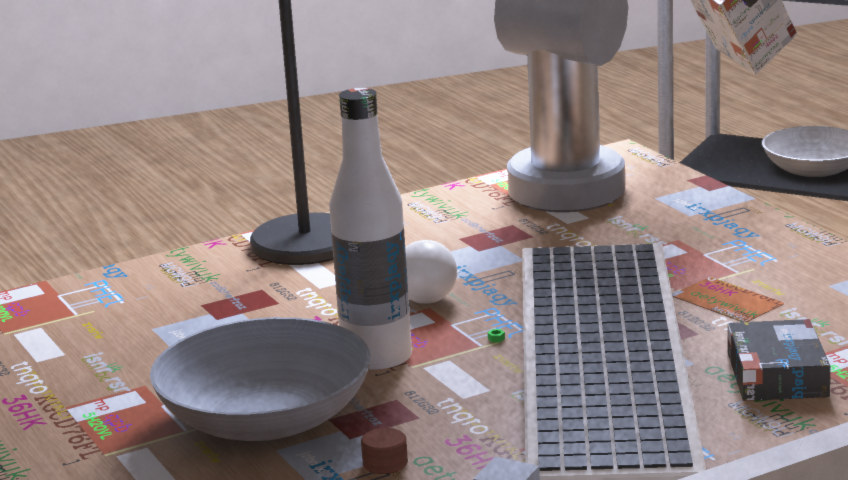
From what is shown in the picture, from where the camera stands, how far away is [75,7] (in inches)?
178.10

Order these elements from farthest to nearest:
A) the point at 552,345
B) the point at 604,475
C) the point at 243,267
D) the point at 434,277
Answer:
1. the point at 243,267
2. the point at 434,277
3. the point at 552,345
4. the point at 604,475

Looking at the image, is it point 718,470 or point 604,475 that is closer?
point 718,470

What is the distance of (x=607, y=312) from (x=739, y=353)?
0.15 m

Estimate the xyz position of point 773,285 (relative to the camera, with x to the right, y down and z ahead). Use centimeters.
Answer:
(31.2, 4.1, 168.0)

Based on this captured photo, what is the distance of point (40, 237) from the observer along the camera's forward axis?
3967mm

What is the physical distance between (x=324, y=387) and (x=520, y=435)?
17.4cm

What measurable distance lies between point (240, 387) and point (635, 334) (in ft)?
1.08

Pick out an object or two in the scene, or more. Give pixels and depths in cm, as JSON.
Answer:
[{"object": "cylinder", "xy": [384, 450], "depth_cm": 139.4}, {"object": "bottle", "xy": [369, 238], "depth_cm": 152.3}]

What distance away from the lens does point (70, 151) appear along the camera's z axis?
4.47 m

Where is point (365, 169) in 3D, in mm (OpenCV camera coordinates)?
(-47, -57, 1514)

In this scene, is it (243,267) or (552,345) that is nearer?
(552,345)

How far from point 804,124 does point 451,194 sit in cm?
257.6

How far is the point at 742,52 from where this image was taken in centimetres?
215.9

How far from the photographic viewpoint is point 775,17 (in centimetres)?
215.3

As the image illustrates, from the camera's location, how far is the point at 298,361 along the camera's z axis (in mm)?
1550

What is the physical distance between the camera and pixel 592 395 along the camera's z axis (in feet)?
4.82

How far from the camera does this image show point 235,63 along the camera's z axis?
184.57 inches
